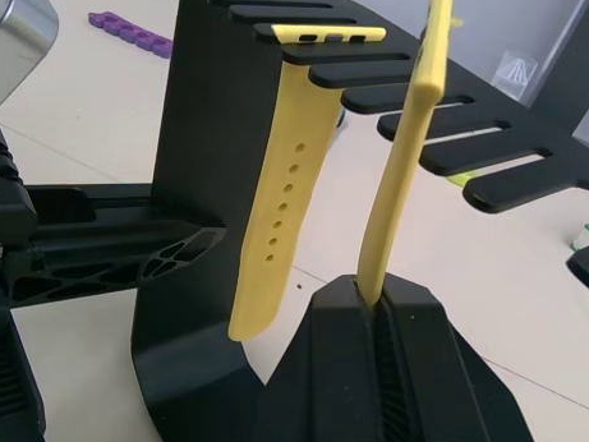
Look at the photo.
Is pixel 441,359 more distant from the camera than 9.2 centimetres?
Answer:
Nope
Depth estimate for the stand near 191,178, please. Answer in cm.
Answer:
16.1 centimetres
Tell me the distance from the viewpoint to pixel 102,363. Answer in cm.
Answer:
22.7 centimetres
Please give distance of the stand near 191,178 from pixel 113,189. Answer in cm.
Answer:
2.4 centimetres
